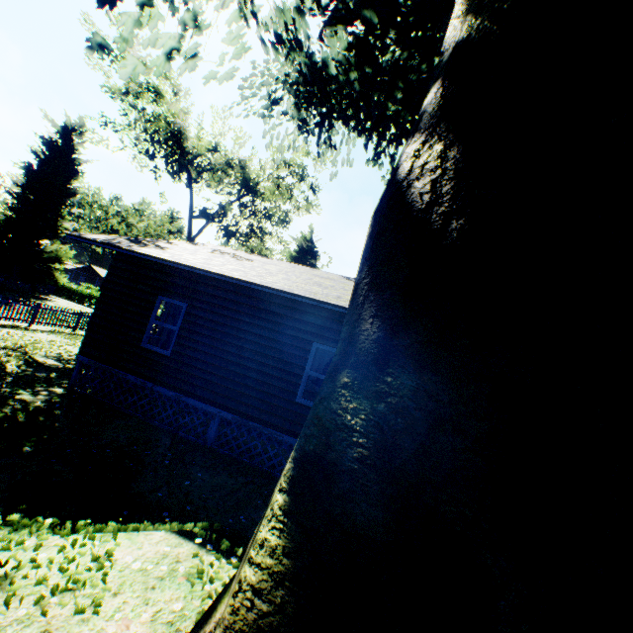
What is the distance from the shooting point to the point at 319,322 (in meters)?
8.40

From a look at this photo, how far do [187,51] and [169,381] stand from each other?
8.54m

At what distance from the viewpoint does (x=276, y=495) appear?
1435 millimetres

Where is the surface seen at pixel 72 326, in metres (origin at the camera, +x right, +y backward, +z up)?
(-14.83, -19.25, -0.63)

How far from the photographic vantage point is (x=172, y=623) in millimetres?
3062

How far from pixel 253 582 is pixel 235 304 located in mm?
8111

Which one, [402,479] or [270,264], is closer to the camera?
[402,479]

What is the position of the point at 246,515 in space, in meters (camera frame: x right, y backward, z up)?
(-1.32, -6.01, -3.79)

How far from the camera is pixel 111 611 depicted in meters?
3.00

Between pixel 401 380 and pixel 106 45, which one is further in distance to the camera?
pixel 106 45

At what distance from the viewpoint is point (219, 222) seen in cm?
2445

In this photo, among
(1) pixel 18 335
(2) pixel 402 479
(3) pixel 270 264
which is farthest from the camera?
(1) pixel 18 335

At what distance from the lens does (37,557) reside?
10.7ft

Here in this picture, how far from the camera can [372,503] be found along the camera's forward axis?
118 cm

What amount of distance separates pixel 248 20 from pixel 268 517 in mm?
10932

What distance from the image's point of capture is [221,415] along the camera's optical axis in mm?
8609

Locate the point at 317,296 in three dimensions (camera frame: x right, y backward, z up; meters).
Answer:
(0.04, -7.53, 0.48)

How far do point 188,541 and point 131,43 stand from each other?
932 centimetres

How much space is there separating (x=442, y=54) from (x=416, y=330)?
2.01 metres

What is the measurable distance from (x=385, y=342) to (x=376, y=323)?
11 cm

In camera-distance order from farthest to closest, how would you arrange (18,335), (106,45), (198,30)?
(18,335) > (198,30) > (106,45)

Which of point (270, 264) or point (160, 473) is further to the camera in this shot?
point (270, 264)

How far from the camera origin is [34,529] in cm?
361
